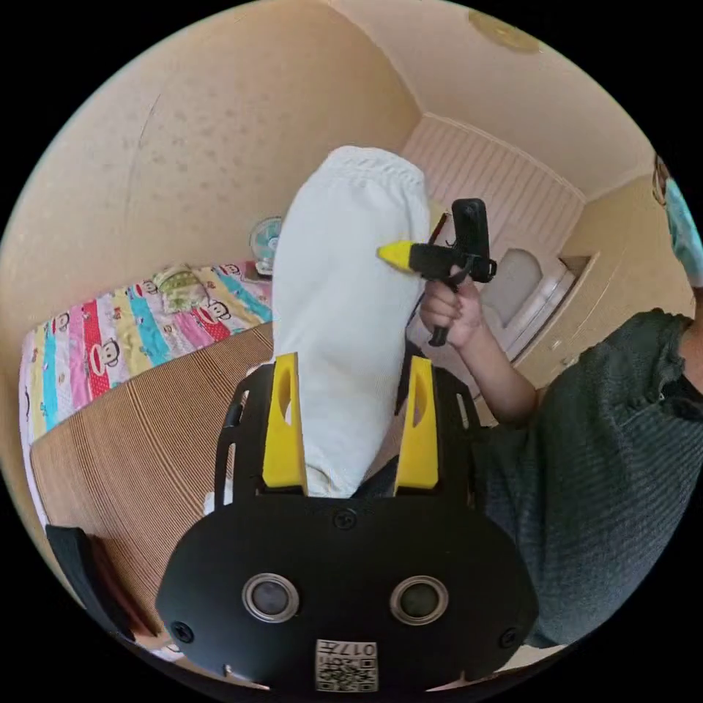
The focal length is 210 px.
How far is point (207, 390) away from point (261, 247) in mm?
1006

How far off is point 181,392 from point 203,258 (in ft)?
3.19

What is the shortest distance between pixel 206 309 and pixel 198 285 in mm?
217

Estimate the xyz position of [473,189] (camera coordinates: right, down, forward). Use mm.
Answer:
(1279, -1818, 1529)

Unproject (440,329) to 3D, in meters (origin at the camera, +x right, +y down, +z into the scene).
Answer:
(0.123, -0.042, 0.276)

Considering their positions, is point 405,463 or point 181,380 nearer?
point 405,463

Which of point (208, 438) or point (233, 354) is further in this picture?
point (233, 354)

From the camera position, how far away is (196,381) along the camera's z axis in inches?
24.52

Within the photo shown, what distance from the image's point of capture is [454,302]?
24.6cm

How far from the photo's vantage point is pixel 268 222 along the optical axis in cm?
104.8

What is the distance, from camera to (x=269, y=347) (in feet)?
2.95

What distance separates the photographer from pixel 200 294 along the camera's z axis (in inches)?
35.43

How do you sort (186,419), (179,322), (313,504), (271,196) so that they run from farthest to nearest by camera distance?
1. (271,196)
2. (179,322)
3. (186,419)
4. (313,504)

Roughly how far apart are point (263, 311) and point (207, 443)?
75.2 centimetres

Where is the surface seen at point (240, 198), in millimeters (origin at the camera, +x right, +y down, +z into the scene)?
(-719, -1013, 946)

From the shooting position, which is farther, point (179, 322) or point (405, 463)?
point (179, 322)

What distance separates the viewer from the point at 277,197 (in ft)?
3.74

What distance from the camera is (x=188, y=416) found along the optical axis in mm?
532

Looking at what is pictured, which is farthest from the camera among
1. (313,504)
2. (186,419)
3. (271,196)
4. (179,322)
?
(271,196)

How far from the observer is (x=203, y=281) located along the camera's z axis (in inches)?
39.25

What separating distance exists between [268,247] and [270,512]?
58.17 inches

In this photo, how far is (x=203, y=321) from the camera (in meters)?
0.81

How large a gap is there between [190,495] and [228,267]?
137.1cm
